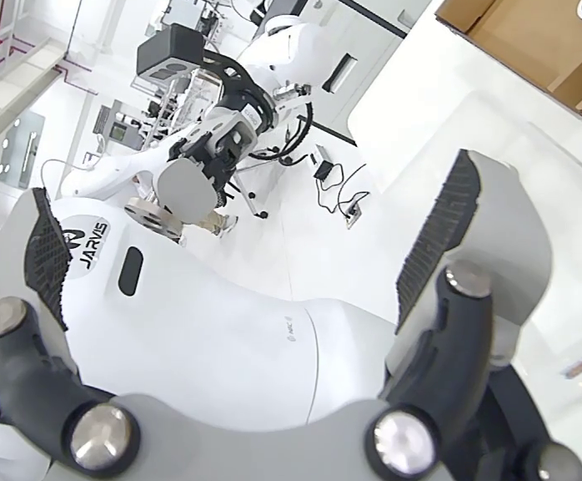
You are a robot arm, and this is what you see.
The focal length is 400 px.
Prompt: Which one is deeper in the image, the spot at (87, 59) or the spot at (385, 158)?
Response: the spot at (87, 59)

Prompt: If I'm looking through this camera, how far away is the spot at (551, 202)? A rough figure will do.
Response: 46cm

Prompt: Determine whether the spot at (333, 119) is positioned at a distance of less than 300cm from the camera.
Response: yes

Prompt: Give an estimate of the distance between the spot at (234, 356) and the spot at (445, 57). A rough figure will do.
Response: 61cm

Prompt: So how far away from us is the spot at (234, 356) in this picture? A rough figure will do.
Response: 49cm

